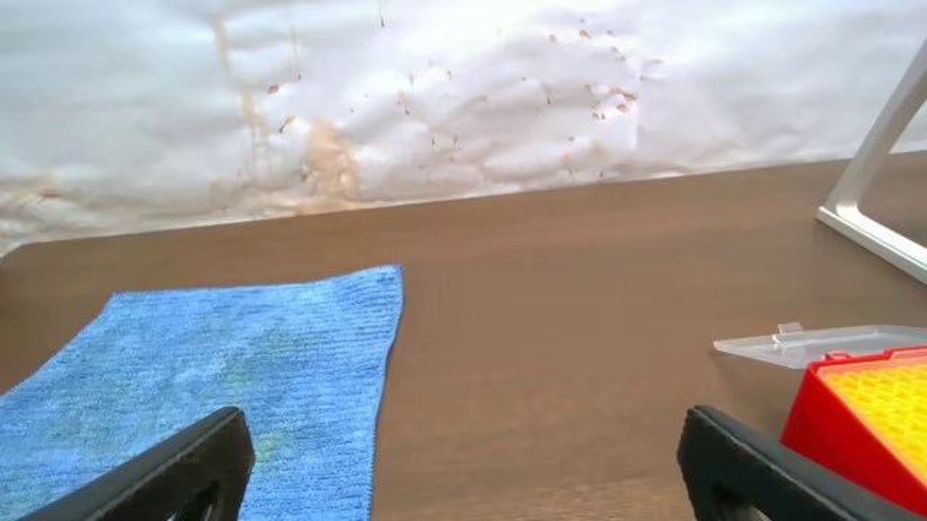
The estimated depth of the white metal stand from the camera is four hundred fifty-nine millimetres.
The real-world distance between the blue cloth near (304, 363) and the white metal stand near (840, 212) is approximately five hundred twenty-two millimetres.
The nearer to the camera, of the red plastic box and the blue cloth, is the red plastic box.
